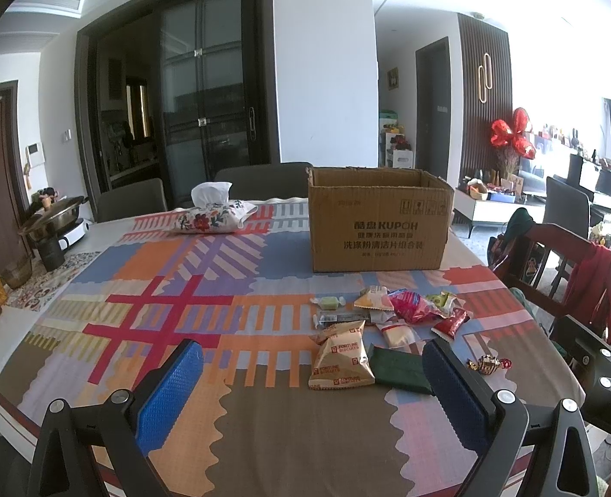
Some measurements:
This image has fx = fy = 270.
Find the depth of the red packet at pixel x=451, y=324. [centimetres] 28.6 centimetres
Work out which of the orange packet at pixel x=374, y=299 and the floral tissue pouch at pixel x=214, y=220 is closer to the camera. the orange packet
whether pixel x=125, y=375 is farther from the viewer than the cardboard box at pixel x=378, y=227 no
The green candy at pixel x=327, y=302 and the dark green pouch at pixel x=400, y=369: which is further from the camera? the green candy
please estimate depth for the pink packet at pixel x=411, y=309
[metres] 0.312 metres
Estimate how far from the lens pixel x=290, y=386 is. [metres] 0.249 metres
